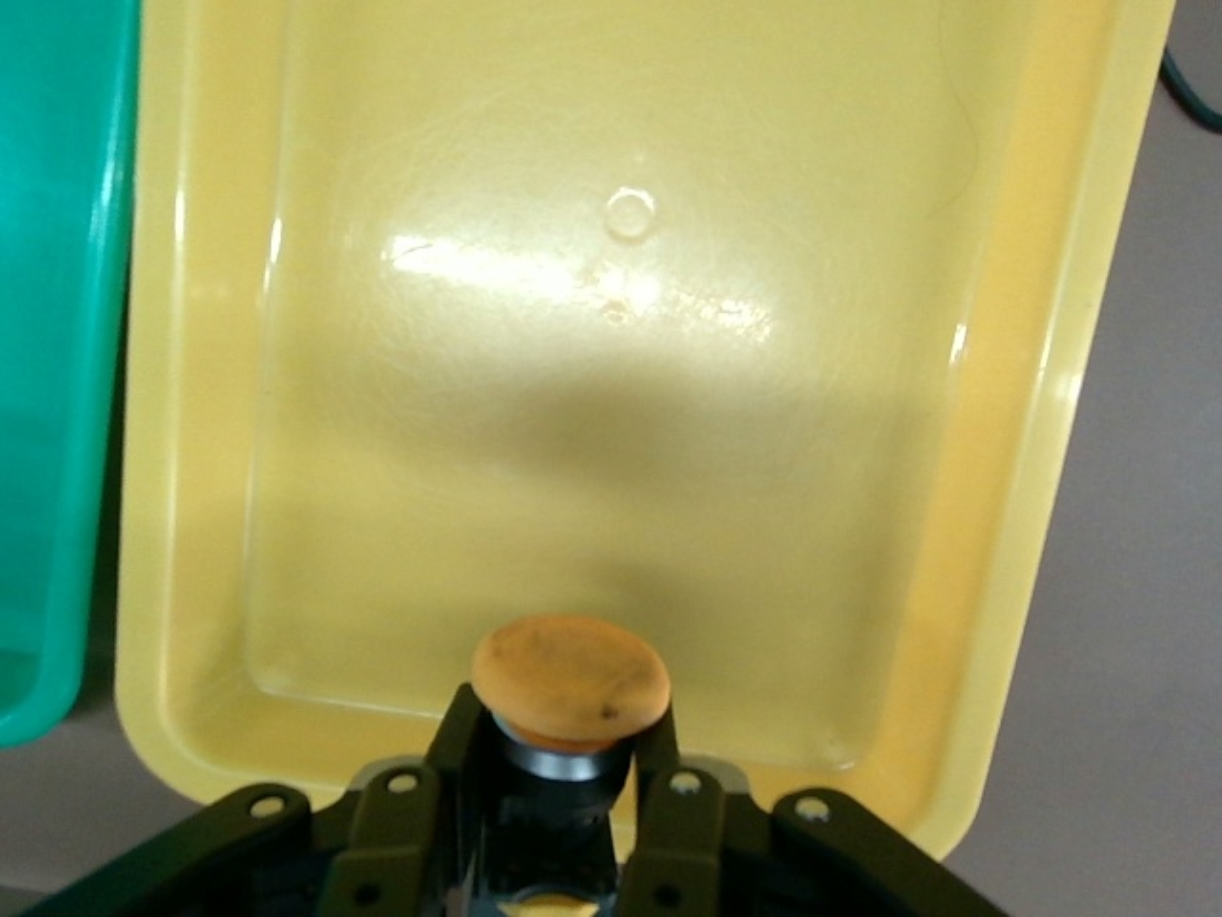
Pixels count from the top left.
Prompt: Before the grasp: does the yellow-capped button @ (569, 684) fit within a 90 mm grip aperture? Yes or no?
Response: Yes.

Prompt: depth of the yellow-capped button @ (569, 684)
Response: It's about 13.7 cm away.

